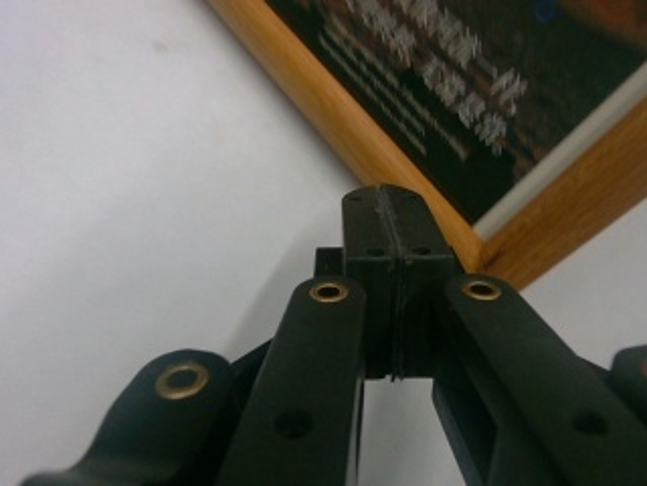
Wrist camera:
Give me the range from the camera to the point at (344, 82). (in meters) The depth is 0.126 m.
What depth does the camera see the point at (593, 325) at in meters? That's 0.118 m.
From the camera, how far is the point at (435, 420) in meters? I'd estimate 0.101 m.
Estimate depth: the point at (195, 146). (in meters) 0.128 m.
How far apart, point to point, are the point at (344, 82) and the point at (435, 420) in meters? About 0.093 m.
